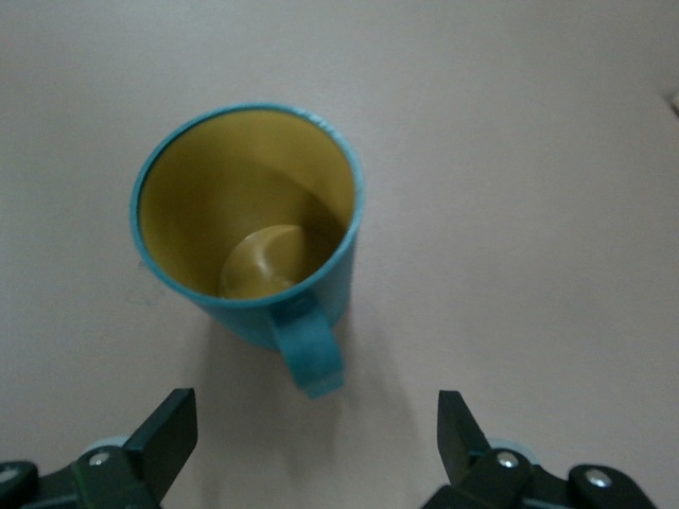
- I'd like the distance from the camera to the cup at [249, 212]. It may not be in the frame, in which case answer null.
- Approximately 22.5 cm.
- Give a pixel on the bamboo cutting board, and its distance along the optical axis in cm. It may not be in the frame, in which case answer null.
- null
